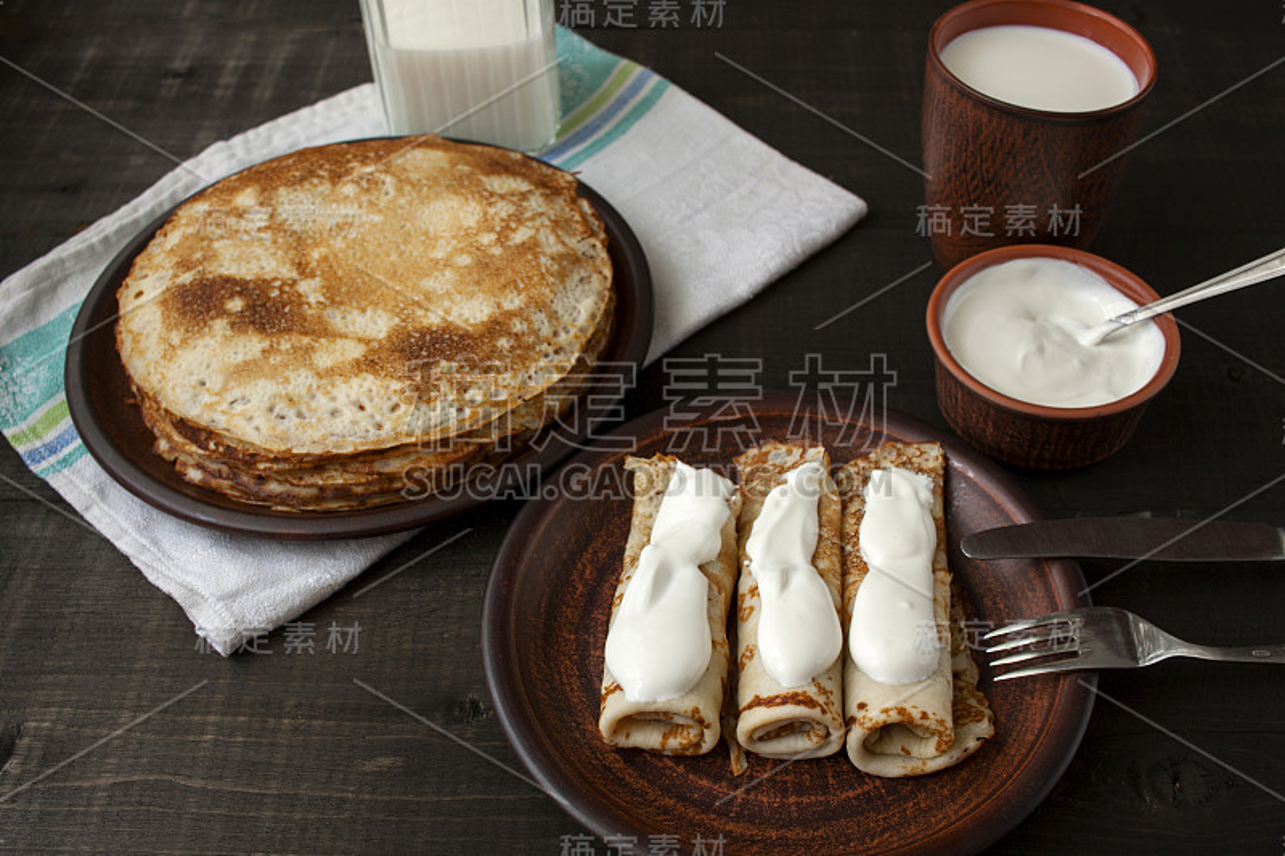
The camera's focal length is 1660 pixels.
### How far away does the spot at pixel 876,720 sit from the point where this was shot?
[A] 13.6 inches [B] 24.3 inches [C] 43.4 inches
B

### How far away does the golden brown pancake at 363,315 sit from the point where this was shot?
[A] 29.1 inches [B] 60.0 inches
A

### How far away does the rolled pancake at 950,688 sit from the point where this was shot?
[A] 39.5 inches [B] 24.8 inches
B

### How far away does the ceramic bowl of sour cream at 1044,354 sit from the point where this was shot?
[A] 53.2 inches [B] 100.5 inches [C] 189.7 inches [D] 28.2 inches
D

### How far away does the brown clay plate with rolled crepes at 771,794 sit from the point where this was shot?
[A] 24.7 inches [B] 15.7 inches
A

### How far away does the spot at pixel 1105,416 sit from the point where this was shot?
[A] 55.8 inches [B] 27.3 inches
B

